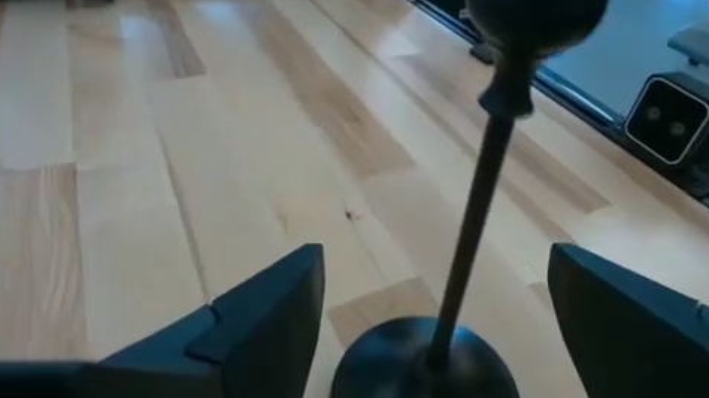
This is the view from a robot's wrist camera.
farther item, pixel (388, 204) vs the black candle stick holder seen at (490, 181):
pixel (388, 204)
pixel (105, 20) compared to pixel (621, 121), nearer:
pixel (621, 121)
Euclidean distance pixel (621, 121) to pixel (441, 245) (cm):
18.7
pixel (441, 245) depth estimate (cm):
24.1
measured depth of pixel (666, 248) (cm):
24.4
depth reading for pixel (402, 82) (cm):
37.1
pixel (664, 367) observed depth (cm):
6.5
